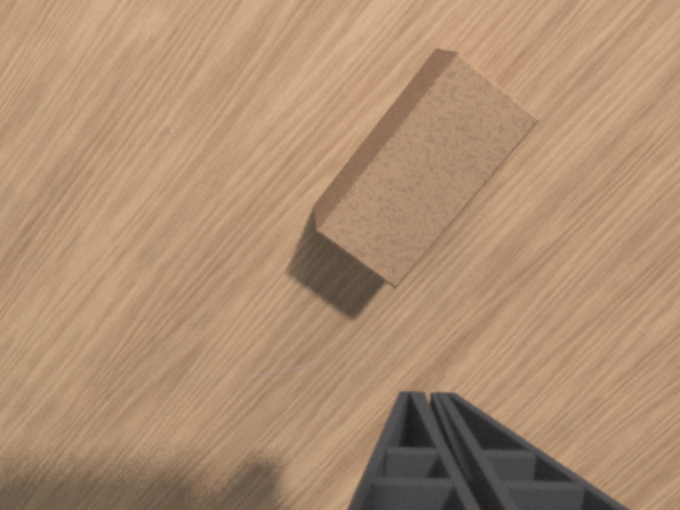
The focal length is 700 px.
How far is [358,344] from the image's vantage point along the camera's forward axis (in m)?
0.244

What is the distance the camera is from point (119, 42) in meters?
0.208

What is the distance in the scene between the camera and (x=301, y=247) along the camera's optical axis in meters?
0.231

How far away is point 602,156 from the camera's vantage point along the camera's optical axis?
228 mm

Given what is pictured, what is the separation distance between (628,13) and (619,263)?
3.10 inches

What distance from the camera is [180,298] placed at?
23.5cm

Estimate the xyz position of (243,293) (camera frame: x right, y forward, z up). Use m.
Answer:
(-0.033, 0.235, -0.013)

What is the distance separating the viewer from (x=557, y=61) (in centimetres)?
21.8

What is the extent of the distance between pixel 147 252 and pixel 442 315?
102 millimetres

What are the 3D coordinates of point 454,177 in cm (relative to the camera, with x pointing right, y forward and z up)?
(3.1, 19.3, 2.1)

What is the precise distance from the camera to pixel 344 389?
0.249m

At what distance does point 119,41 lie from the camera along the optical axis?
208 mm
